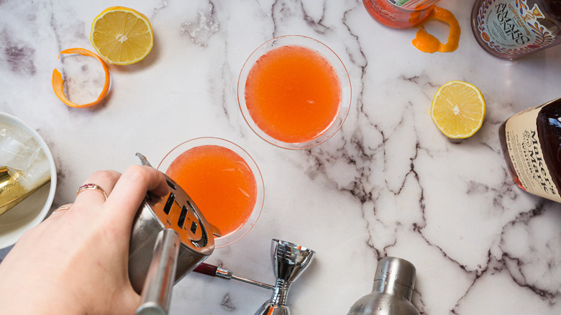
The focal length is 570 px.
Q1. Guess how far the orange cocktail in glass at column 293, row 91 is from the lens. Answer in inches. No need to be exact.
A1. I'd estimate 19 in.

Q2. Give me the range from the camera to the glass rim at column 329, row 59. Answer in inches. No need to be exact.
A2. About 19 in.

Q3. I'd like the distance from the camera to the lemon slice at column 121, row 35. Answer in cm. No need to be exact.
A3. I'd estimate 51 cm.

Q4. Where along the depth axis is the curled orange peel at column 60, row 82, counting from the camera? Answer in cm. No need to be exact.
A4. Close to 51 cm.

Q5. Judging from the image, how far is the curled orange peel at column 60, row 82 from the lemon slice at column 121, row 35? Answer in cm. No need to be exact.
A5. approx 7 cm

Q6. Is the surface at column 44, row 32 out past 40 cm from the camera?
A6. yes

